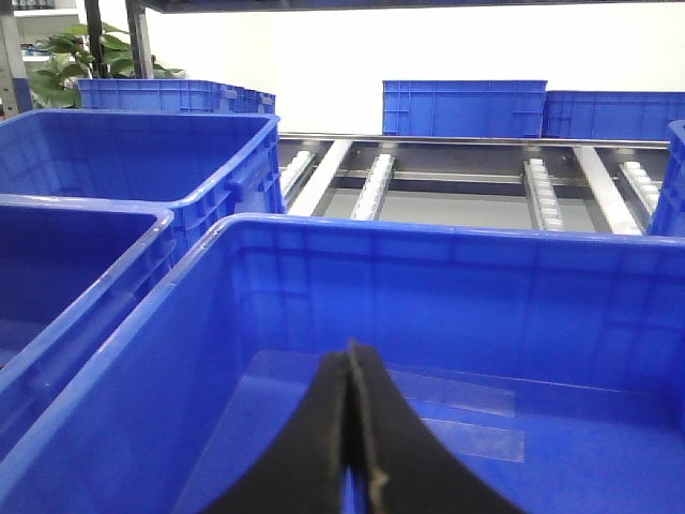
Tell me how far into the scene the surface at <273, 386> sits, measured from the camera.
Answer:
approx. 525 mm
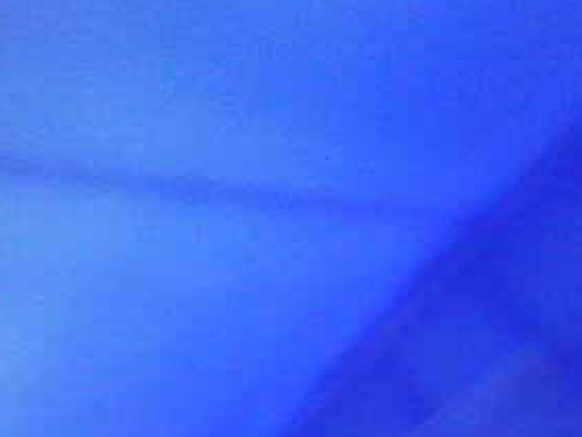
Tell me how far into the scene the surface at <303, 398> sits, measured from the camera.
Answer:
approx. 174 mm
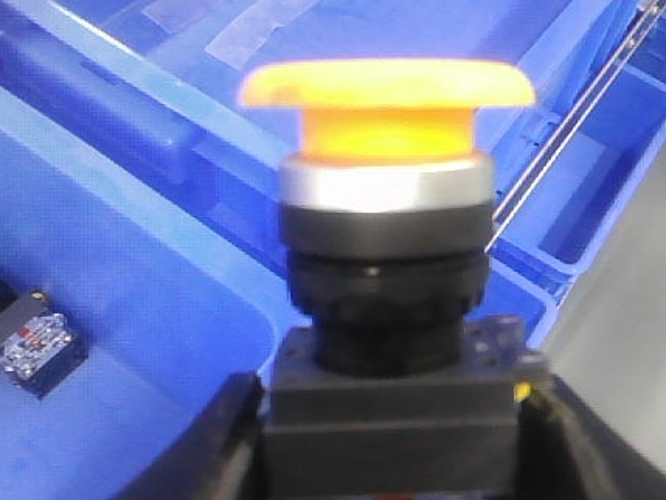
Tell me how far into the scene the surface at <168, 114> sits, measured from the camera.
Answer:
approx. 335 mm
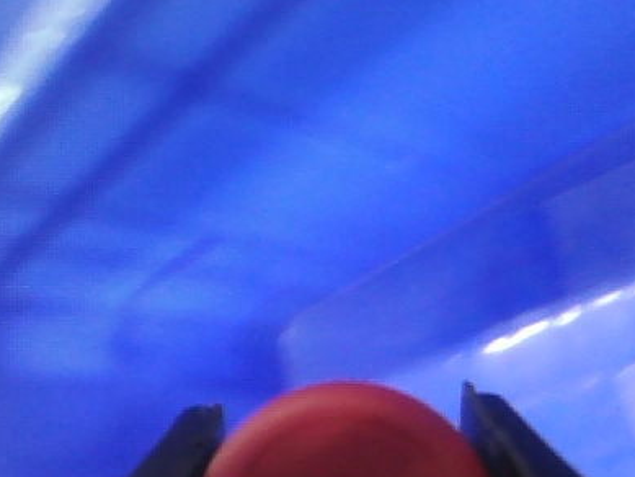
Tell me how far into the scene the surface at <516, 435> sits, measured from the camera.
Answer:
approx. 98 mm
